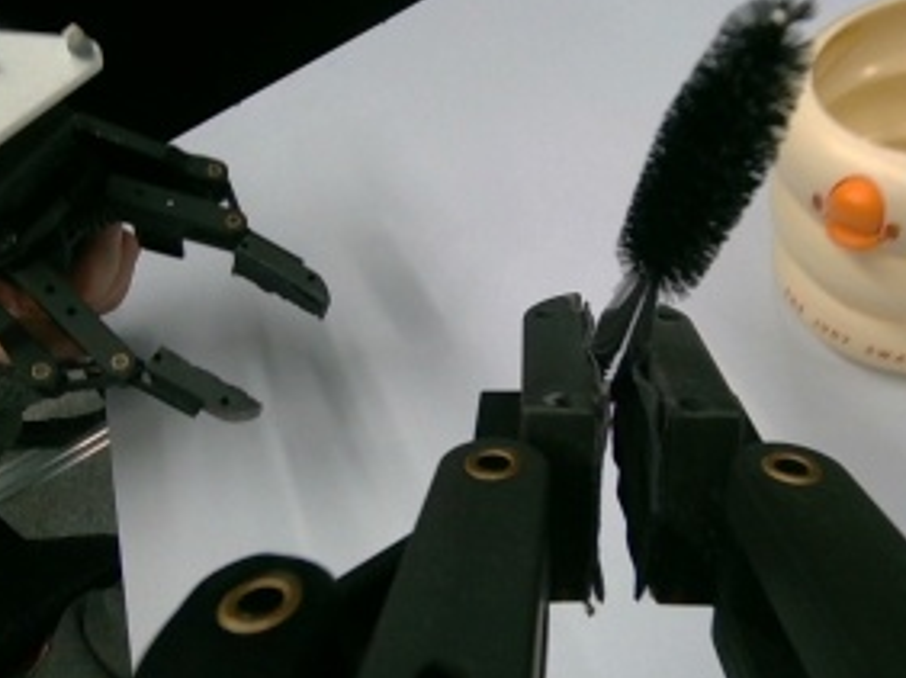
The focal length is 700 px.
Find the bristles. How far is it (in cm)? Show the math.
Location: (718, 139)
Edge pixels: (670, 113), (771, 163)
Apparent size = sqrt((771 - 670)^2 + (163 - 113)^2) = 113 px
Actual size: about 1.2 cm
Distance = focal length * actual size / apparent size = 700 * 1.2 / 113 = 7.4 cm
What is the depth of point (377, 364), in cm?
33.1
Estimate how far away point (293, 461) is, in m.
0.314
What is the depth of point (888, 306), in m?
0.216
